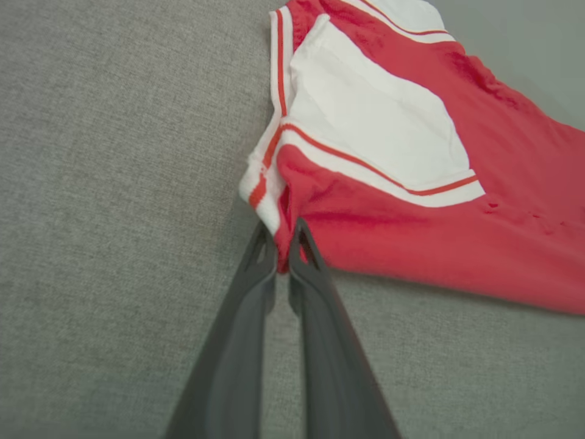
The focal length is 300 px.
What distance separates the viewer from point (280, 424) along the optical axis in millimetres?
130

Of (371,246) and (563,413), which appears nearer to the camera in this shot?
(371,246)

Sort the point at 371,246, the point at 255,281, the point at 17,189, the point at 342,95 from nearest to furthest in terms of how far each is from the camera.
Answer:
the point at 255,281 → the point at 17,189 → the point at 371,246 → the point at 342,95

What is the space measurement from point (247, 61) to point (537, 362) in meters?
0.276

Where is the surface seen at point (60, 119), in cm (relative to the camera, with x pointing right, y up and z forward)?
(-9.8, 4.2, 11.5)

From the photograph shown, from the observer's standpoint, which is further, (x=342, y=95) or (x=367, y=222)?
(x=342, y=95)

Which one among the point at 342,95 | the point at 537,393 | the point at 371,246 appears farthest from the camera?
the point at 537,393

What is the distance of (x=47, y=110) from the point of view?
0.372 ft

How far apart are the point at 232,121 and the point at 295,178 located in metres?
0.060

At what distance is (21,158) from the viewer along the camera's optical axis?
0.346ft

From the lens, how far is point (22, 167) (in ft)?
0.345

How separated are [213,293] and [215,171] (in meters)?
0.056

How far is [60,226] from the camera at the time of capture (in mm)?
107

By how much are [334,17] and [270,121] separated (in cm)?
11.2

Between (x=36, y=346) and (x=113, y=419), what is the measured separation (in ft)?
0.126

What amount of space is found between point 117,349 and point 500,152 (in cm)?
30.6

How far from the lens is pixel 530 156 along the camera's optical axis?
280 mm

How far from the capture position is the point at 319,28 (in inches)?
7.22

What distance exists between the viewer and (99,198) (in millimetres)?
115

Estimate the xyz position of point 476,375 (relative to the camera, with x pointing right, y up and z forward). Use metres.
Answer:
(0.110, -0.094, 0.183)

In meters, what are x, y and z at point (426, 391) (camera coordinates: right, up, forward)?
(0.073, -0.094, 0.166)

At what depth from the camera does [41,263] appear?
10.2 cm

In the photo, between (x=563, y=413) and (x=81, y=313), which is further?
(x=563, y=413)
